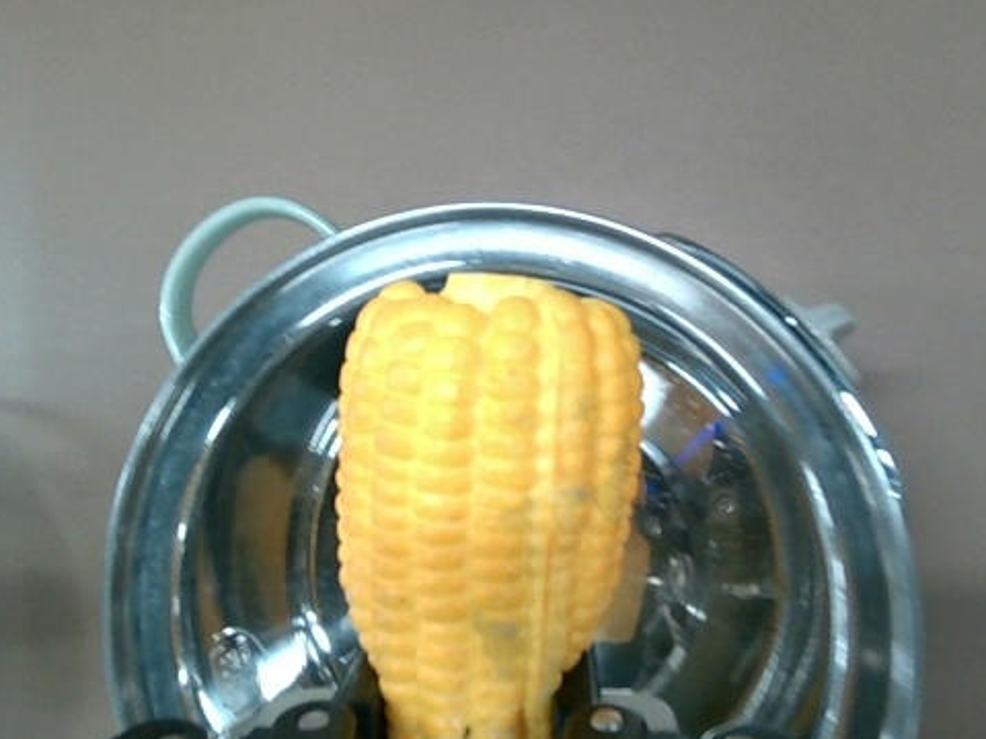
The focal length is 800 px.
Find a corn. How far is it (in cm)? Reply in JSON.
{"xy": [494, 389], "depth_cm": 11.4}
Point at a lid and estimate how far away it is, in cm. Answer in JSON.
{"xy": [771, 573], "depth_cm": 23.5}
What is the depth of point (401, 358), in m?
0.116
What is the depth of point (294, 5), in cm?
41.0
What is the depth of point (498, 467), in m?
0.114
